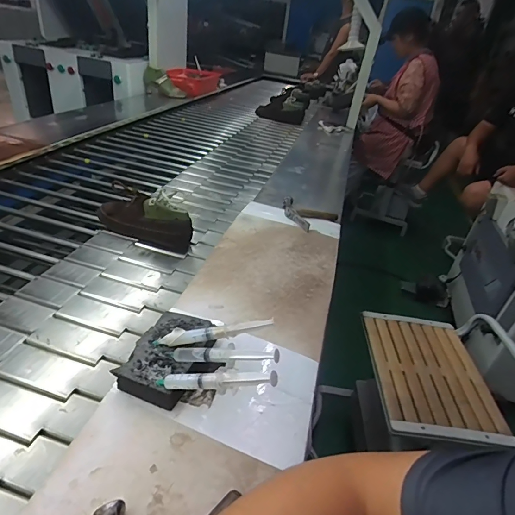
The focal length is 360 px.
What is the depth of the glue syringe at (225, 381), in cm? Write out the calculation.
Edges: (157, 384), (278, 378)
Real size: about 13.2 cm
Size in the image = sqrt((278 - 157)^2 + (384 - 378)^2) = 121 px
Distance = focal length * real size / size in the image = 360 * 13.2 / 121 = 39.3 cm
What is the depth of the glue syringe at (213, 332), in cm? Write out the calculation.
Edges: (154, 341), (273, 323)
Real size: about 16.0 cm
Size in the image = sqrt((273 - 154)^2 + (341 - 323)^2) = 120 px
Distance = focal length * real size / size in the image = 360 * 16.0 / 120 = 48.0 cm
